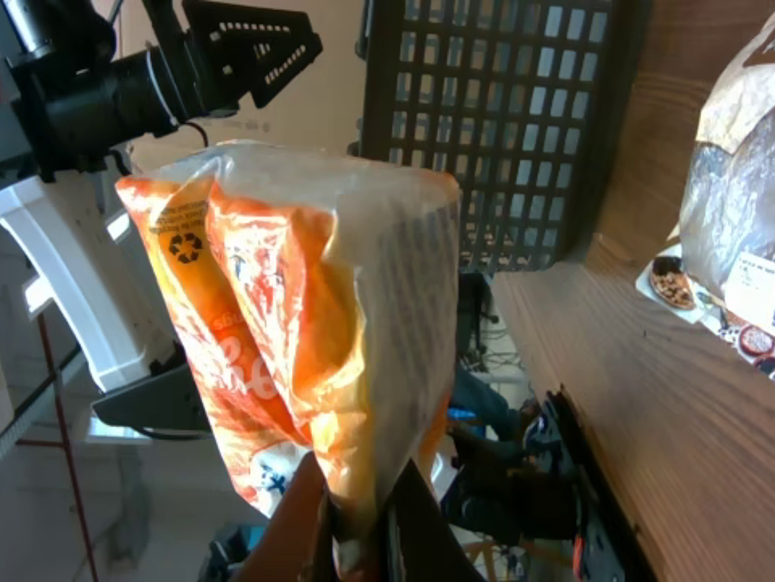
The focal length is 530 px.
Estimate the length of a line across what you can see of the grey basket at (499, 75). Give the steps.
Actual span ≈ 26.9 cm
Edges: (362, 136), (615, 136)
Span in pixels = 615 - 362 = 253 px
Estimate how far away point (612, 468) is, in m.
0.500
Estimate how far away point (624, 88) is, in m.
0.534
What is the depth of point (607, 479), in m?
0.508
